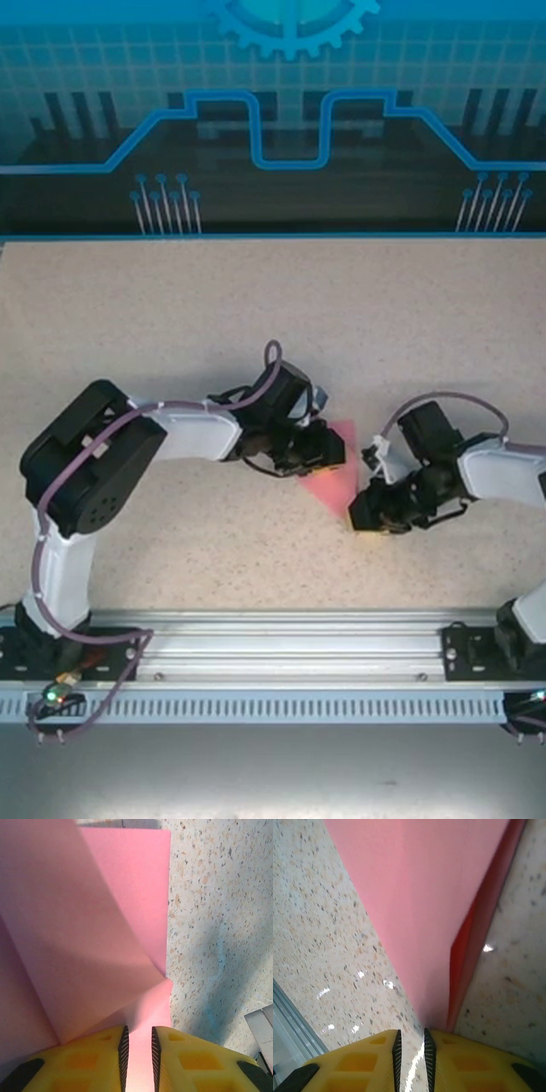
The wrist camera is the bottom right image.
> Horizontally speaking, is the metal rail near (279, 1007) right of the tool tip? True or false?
False.
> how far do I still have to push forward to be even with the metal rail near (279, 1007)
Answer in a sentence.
The approach-axis offset between the TCP and the metal rail near (279, 1007) is 18.0 centimetres.
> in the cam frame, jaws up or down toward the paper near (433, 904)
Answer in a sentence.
In the camera picture, the vertical way to aim at the paper near (433, 904) is up.
